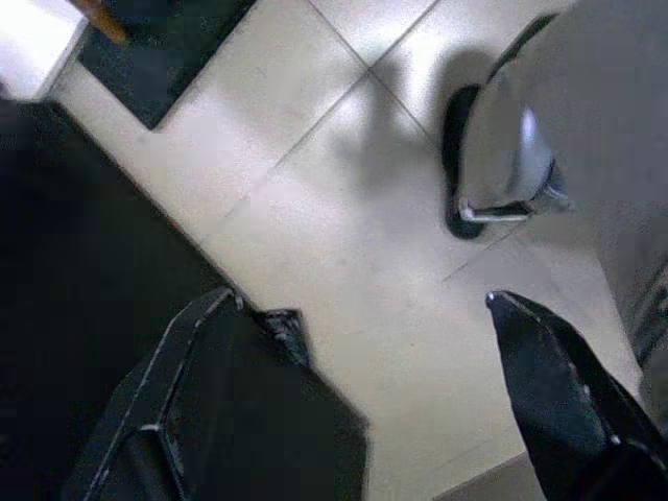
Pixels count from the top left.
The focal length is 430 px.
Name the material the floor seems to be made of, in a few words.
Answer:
Glossy ceramic or stone tiles
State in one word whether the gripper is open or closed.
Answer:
Open
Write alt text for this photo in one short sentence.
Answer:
A gripper's dark jaws are seen above a pale tiled floor, with dark surfaces to the left and a grey shape at the upper right.
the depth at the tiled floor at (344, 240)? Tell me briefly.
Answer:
The depth of the tiled floor at (344, 240) is 65.1 cm.
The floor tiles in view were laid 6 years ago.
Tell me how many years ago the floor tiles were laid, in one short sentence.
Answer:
The floor tiles were laid 6 years ago.
